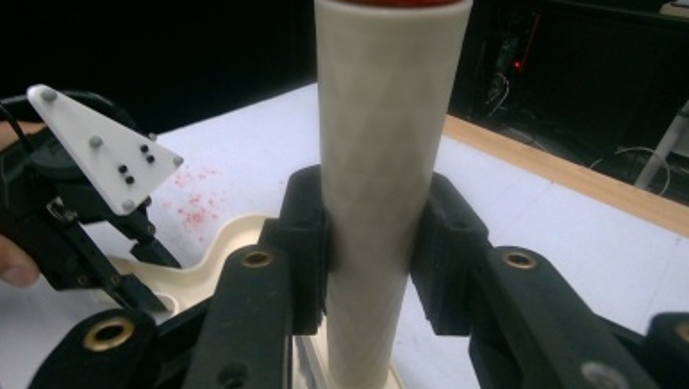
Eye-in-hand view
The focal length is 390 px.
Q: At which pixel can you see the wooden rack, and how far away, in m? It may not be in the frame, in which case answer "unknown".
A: unknown
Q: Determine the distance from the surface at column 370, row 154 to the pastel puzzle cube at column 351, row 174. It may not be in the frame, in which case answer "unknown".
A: unknown
Q: how far away is the dustpan at column 224, row 241 from the camera in this shot
It may not be in the frame, in which case answer "unknown".
A: ~0.328 meters
Q: Does the surface at column 261, row 256 lie beyond 0.035 meters of the camera? (Y/N)
A: Y
